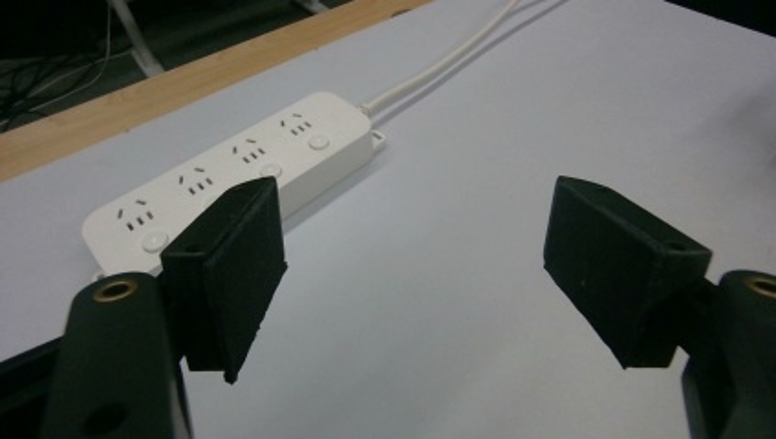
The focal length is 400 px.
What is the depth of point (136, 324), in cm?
6.3
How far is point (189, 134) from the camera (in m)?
0.340
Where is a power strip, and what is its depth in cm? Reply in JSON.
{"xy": [313, 141], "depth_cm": 28.8}
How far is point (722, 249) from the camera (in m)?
0.274
